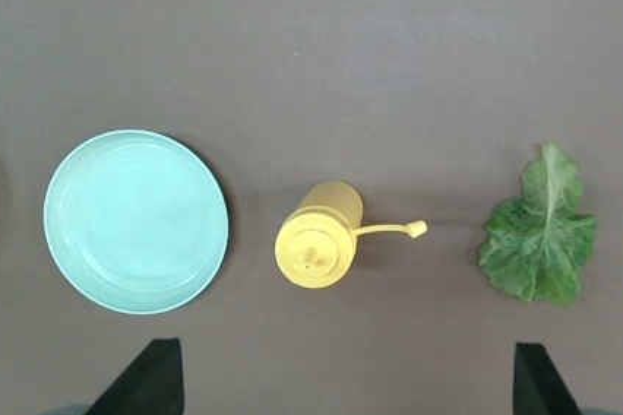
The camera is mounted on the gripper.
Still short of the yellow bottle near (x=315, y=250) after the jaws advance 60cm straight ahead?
Nope.
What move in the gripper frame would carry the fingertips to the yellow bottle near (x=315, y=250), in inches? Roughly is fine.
Left by 2in, down by 2in and forward by 11in.
